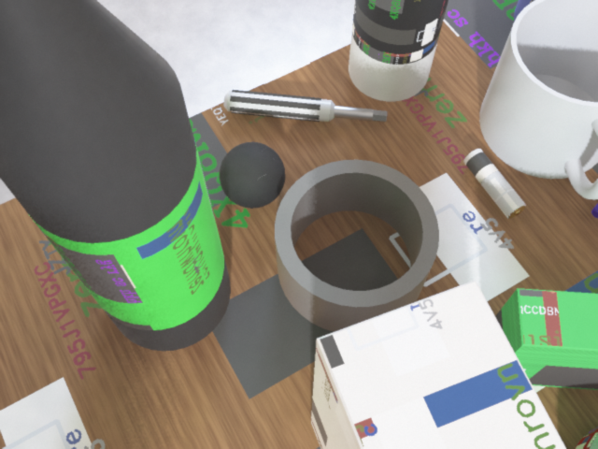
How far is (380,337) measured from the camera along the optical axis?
0.234 metres

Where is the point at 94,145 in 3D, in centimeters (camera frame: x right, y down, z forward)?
(-6.8, -2.6, 21.9)

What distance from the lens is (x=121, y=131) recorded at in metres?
0.222

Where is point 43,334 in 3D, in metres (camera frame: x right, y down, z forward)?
(-0.155, 0.067, 0.400)

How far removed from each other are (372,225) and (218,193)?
4.17 inches

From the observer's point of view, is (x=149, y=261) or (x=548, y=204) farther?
(x=548, y=204)

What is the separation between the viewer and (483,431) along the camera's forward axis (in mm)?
219

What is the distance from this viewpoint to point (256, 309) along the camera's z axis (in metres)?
0.407

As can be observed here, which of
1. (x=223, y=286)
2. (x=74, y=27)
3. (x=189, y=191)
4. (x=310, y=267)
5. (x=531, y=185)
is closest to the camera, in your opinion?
(x=74, y=27)

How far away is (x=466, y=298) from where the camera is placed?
24.0 centimetres

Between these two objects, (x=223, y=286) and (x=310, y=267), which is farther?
(x=310, y=267)

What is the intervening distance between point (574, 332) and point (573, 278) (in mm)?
102

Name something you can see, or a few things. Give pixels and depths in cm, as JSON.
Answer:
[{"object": "screwdriver", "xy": [294, 107], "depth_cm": 45.9}]

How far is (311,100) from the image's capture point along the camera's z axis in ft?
1.511

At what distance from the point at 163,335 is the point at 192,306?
0.032m

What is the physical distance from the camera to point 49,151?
0.711 feet

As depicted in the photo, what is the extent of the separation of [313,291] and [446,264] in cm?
10.5

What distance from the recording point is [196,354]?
0.394 m
